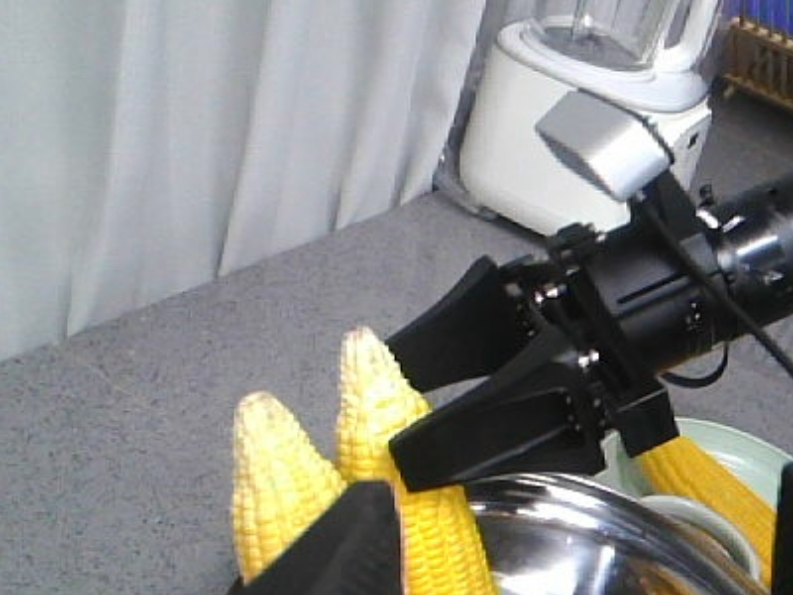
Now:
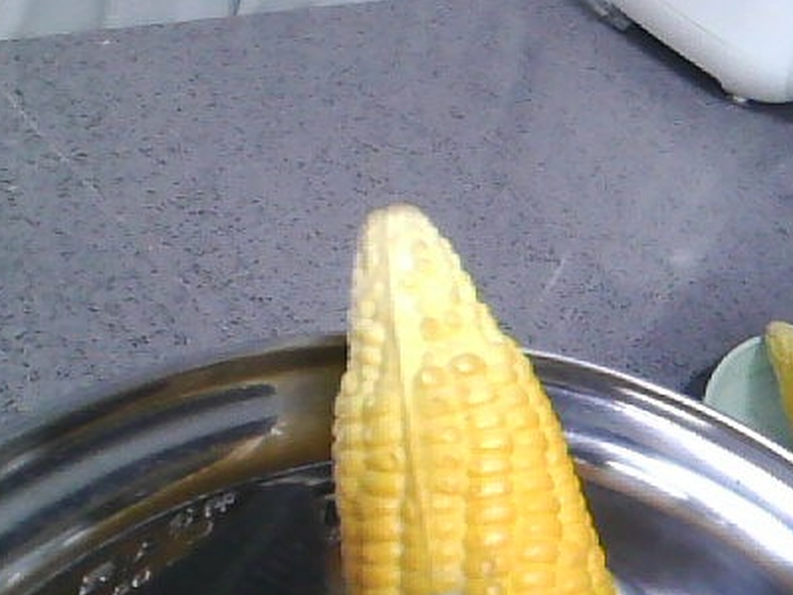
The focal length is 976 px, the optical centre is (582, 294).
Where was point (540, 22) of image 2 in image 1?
[431, 228]
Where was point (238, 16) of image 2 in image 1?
[221, 277]
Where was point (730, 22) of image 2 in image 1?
[568, 206]
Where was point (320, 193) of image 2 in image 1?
[310, 392]
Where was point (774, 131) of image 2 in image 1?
hidden
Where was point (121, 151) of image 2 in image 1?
[178, 392]
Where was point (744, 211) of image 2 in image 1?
hidden
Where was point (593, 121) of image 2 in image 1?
hidden
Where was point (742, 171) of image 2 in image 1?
hidden
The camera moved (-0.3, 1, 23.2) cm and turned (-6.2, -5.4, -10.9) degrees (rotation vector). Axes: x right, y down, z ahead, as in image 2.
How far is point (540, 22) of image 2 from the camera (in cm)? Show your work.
Match in image 1: (431, 228)
Lens distortion: small
Without the rotation = (431, 228) rotated by (6.2, 5.4, 10.9) degrees = (547, 103)
Disparity in y = 103 − 22 = 81 px
Pixels from centre = 103 − 294 = -191 px
Depth = (focal length × move down − pixels from centre × move ahead) / disparity = (976 × 1 − (-191) × 23.2) / 81 = (976 − (-4431.2)) / 81 = 5407.2 / 81 = 66.8 cm
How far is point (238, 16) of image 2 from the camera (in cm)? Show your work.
Match in image 1: (221, 277)
Lens distortion: small
Without the rotation = (221, 277) rotated by (6.2, 5.4, 10.9) degrees = (338, 115)
Disparity in x = 338 − 238 = 100 px
Pixels from centre = 338 − 582 = -244 px
Depth = (focal length × move right − pixels from centre × move ahead) / disparity = (976 × (-0.3) − (-244) × 23.2) / 100 = (-292.8 − (-5660.8)) / 100 = 5368 / 100 = 53.7 cm
